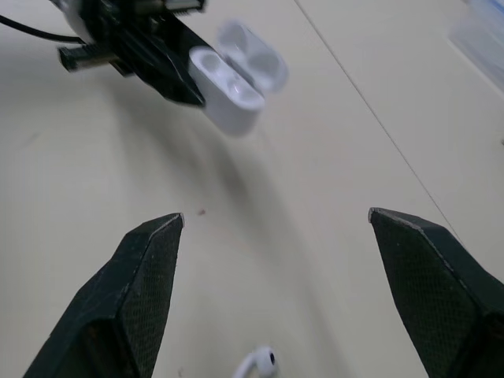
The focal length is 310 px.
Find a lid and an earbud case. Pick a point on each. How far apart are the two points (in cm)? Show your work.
Lid: pixel (254, 59), depth ~ 16.9 cm
Earbud case: pixel (233, 75), depth ~ 16.4 cm
Gap in the image plane ~ 1.6 cm
Depth gap = 16.9 - 16.4 = 0.5 cm
Straight-line distance = sqrt(gap in the image plane**2 + depth gap**2) = sqrt(1.6**2 + 0.5**2) = 1.7 cm
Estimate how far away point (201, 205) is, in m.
0.254
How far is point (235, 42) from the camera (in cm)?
17.2
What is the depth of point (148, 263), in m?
0.071
